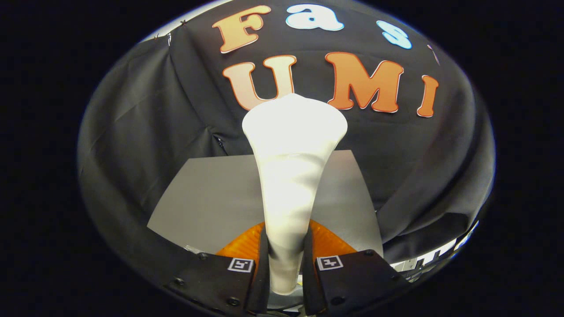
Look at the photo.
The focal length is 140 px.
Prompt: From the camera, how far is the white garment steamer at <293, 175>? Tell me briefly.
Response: About 10.4 cm.

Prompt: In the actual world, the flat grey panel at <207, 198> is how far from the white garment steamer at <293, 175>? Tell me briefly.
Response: Looks like 26.1 cm.

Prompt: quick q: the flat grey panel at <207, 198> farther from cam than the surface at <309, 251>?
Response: Yes

